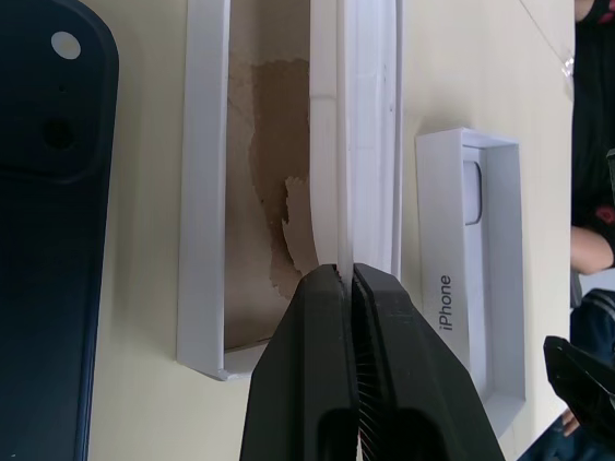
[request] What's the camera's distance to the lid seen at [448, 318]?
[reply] It's about 23.5 cm away.
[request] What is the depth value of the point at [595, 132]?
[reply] 81.6 cm.
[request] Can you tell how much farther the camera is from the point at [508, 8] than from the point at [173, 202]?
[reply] by 20.7 cm
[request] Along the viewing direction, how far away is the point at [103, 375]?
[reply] Looks like 10.9 cm.
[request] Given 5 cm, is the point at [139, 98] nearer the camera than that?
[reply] No
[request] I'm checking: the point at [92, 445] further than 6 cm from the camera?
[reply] Yes
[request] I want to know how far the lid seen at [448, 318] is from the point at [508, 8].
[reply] Roughly 25.0 cm.
